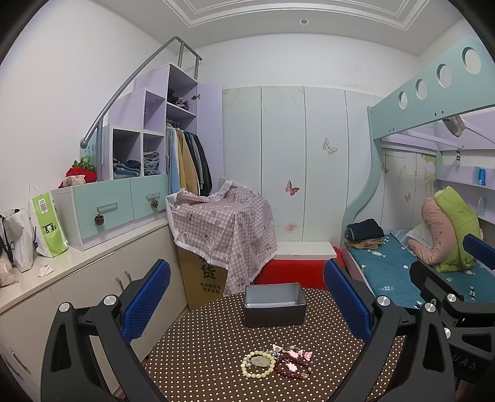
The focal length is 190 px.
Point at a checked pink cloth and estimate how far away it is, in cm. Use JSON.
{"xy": [227, 228], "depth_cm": 103.7}
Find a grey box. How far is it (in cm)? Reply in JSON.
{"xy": [263, 299], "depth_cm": 48.1}
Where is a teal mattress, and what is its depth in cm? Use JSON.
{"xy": [385, 267], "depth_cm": 103.1}
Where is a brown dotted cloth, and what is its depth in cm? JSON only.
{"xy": [195, 363], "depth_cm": 28.1}
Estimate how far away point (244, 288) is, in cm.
103.3
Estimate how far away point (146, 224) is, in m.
1.047
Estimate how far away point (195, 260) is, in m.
1.179
